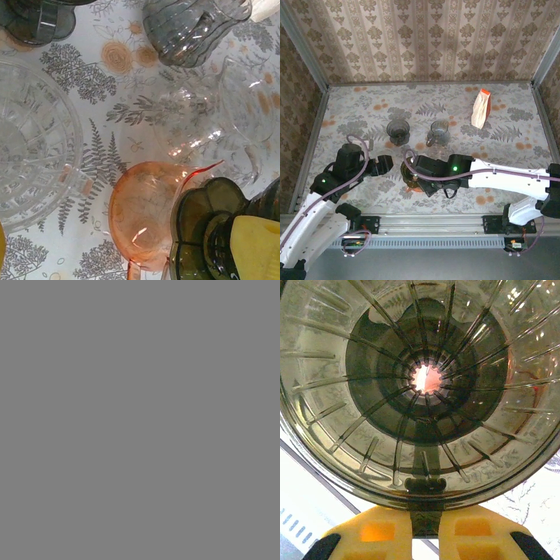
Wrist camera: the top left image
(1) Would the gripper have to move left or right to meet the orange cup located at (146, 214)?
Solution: right
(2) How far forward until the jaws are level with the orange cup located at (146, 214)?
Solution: 15.8 cm
